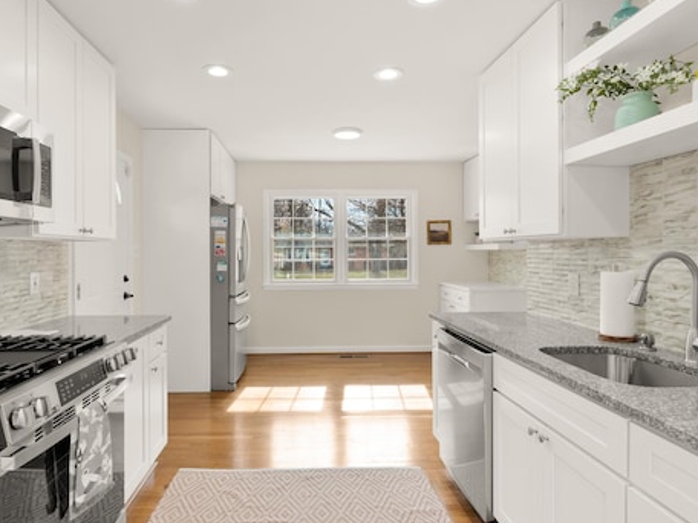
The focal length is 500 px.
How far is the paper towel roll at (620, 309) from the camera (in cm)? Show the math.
Endpoints: (618, 271), (618, 340)
Actual span ≈ 29.1 cm
Span in the image = 340 − 271 = 69 px
Depth = focal length × actual span / span in the image = 500 × 29.1 / 69 = 210.9 cm
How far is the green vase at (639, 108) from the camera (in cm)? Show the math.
Endpoints: (614, 118), (659, 102)
Actual span ≈ 18.1 cm
Span in the image = √((659 − 614)² + (118 − 102)²) = 48 px
Depth = focal length × actual span / span in the image = 500 × 18.1 / 48 = 188.5 cm
